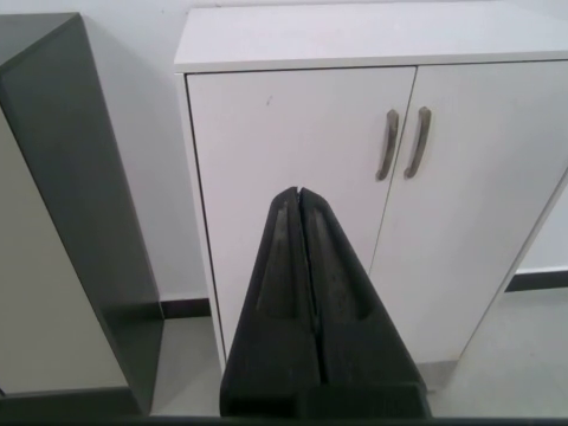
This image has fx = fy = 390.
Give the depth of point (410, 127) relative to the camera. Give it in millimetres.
It's roughly 443 mm from the lens.
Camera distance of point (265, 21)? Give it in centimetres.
The depth is 51.0 cm.
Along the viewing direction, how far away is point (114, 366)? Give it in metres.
0.676 m.
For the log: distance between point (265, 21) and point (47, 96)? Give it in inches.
Around 11.2 in.
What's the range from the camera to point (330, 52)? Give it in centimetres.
The camera is 39.5 cm from point (330, 52).
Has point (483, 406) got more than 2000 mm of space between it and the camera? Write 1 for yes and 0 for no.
0
